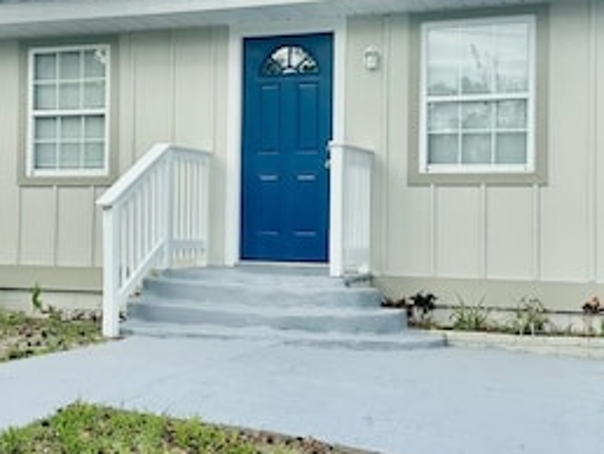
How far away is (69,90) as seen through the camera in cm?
901

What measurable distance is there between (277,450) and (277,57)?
4.99m

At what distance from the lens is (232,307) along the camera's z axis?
7.52 meters

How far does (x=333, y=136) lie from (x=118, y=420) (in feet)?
14.2

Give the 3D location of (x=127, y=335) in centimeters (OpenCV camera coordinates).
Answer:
(-133, 82, 736)

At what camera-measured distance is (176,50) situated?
870cm

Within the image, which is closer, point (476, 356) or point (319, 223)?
point (476, 356)

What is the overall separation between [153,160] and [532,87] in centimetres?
308

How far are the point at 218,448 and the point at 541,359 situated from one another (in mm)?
3593

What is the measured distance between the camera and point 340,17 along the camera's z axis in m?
8.28

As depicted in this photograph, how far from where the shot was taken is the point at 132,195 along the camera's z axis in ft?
25.1

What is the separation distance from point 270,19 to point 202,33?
2.21 feet

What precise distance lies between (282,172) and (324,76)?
2.97ft

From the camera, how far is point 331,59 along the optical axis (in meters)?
8.39

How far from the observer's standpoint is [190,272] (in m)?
8.06

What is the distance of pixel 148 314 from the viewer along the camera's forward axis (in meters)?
7.60

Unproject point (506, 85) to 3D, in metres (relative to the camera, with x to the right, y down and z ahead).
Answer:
(1.63, -1.14, 7.88)

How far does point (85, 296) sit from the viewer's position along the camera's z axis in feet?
29.0

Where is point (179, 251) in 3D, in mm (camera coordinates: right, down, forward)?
(-1065, 208, 8331)
